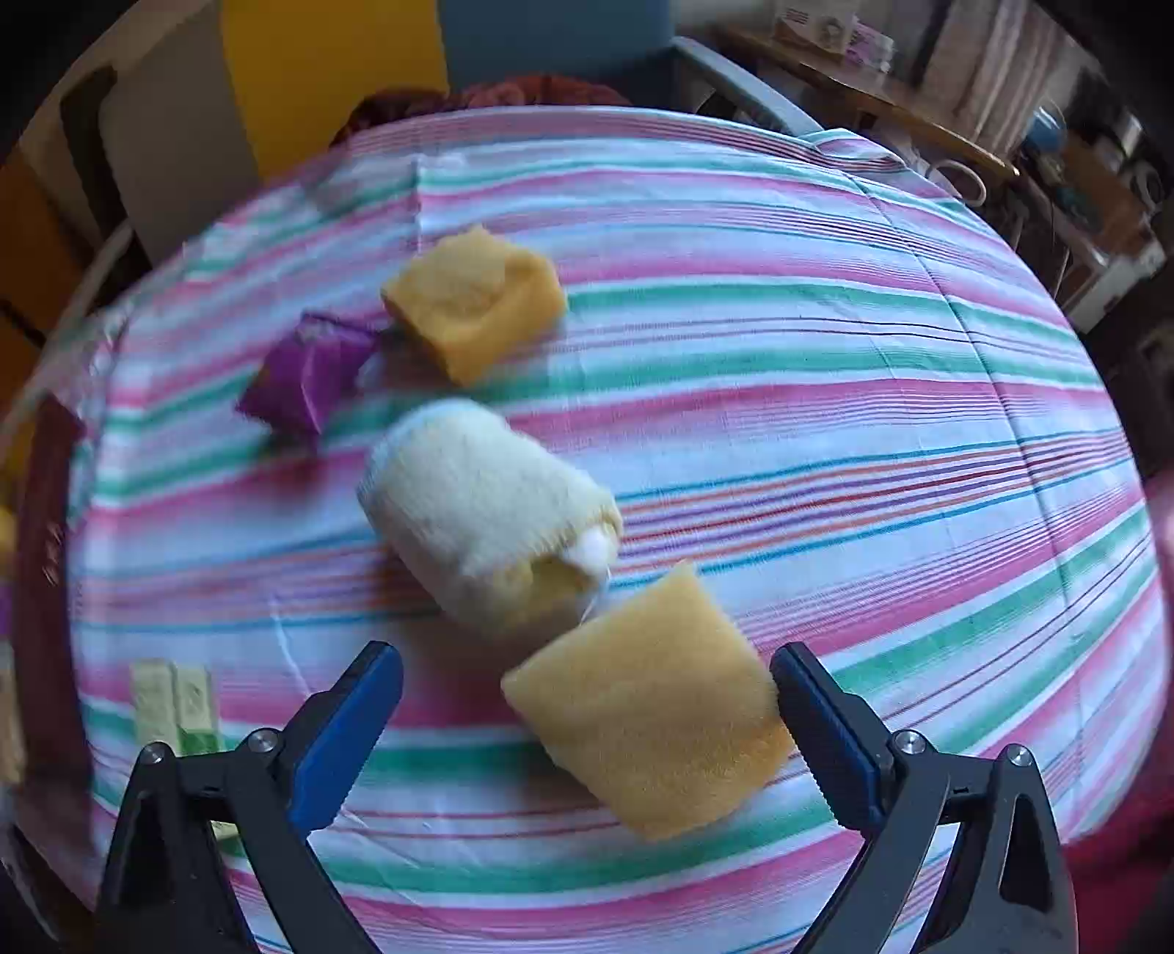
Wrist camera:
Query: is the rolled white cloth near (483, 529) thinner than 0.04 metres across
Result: No
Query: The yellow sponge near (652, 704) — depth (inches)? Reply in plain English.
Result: The yellow sponge near (652, 704) is at a depth of 4.1 inches.
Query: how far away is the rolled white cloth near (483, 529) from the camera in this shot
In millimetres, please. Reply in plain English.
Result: In camera coordinates, the rolled white cloth near (483, 529) has a depth of 114 millimetres.
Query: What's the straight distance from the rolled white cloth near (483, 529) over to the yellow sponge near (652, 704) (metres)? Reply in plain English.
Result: As the crow flies, the rolled white cloth near (483, 529) to the yellow sponge near (652, 704) is 0.061 metres.
